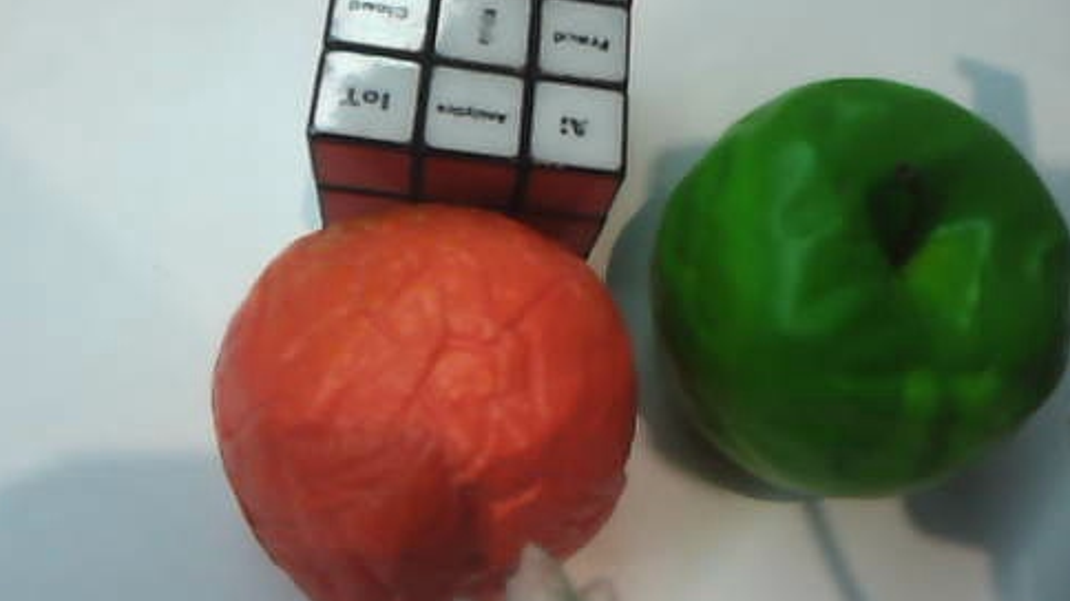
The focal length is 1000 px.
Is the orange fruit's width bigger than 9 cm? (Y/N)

N

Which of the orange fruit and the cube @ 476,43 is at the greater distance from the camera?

Farther: the cube

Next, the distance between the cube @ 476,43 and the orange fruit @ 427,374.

About 6.8 cm, straight-line.

